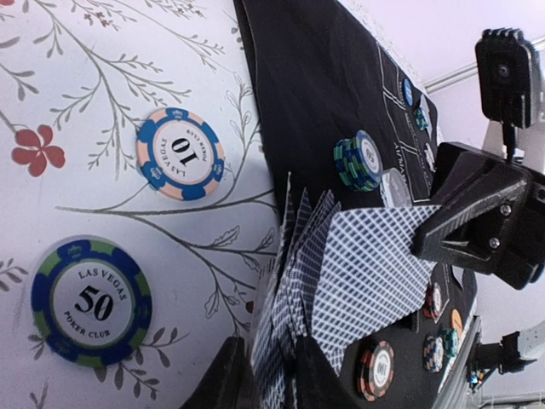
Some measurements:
[INFO] distance camera to point 317,122 (mm): 193
[INFO] closest between the white floral tablecloth at 77,102 and the red-and-black chip at 377,368: white floral tablecloth
[INFO] farther item, the black felt mat at 315,77 vs point 43,212: black felt mat at 315,77
[INFO] d_depth(point 417,21, point 65,308) (mm): 482
[INFO] which farther point 427,268 or point 65,365: point 427,268
[INFO] point 446,70 z-depth (mm): 734
[INFO] distance from the white floral tablecloth at 77,102 to the red-and-black chip at 377,368 (mm): 215
